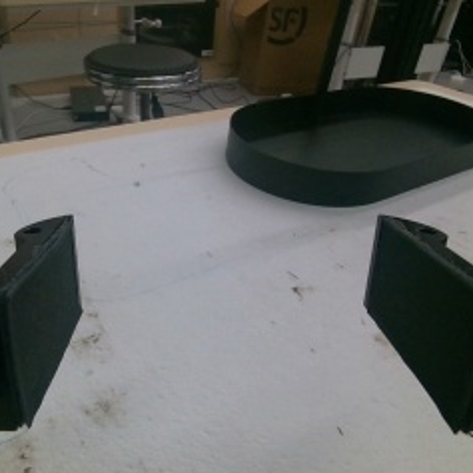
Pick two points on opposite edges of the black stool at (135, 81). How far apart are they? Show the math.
Actual span: about 27.9 cm
Edges: (90, 81), (198, 81)
Apparent span = 198 - 90 = 108 px
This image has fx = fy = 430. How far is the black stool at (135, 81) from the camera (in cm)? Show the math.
Depth = focal length * actual span / apparent span = 430 * 27.9 / 108 = 111.1 cm
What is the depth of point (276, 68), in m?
2.58
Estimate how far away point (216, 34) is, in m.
2.75
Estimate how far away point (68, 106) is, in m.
2.28
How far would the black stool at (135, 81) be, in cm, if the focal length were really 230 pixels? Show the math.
Depth = focal length * actual span / apparent span = 230 * 27.9 / 108 = 59.4 cm
